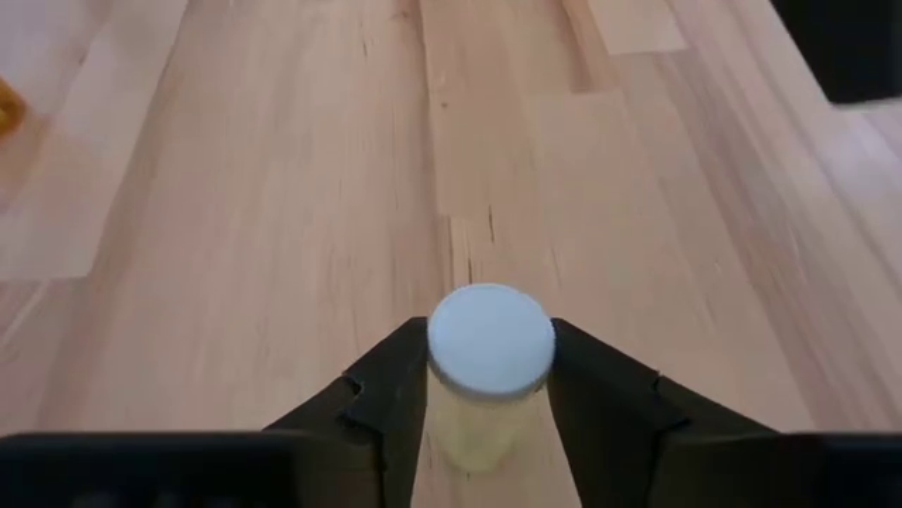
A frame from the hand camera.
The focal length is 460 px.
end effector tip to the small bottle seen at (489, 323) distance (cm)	1.1
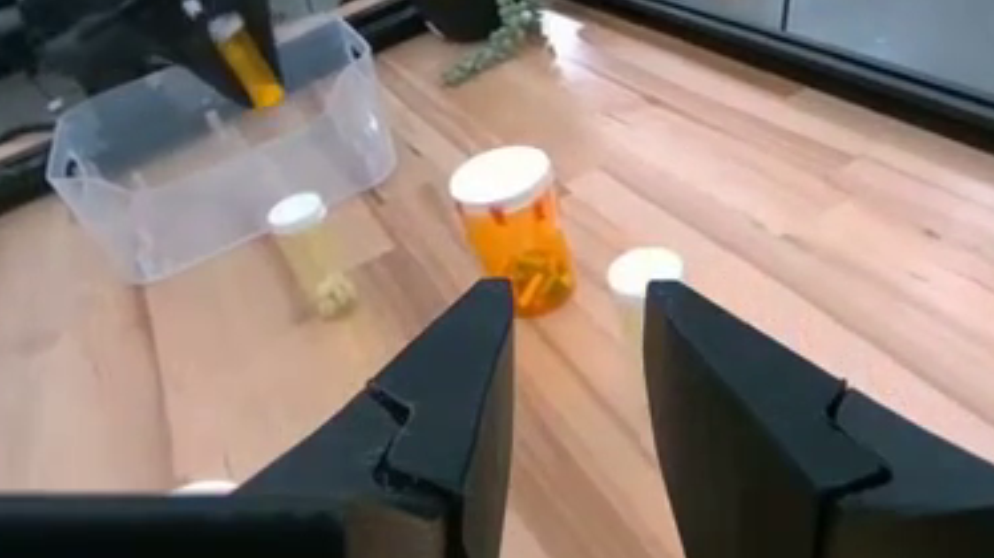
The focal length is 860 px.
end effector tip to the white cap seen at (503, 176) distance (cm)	27.0
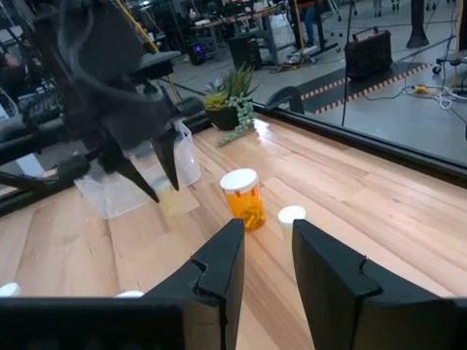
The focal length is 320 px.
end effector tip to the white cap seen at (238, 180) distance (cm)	27.0
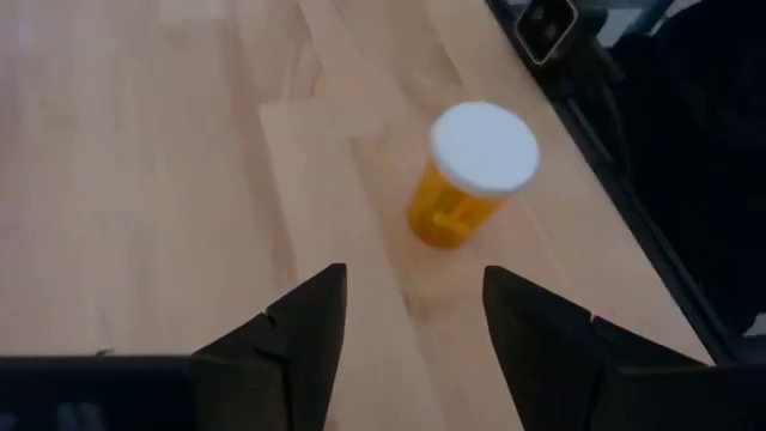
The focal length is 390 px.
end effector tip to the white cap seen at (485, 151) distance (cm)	7.3
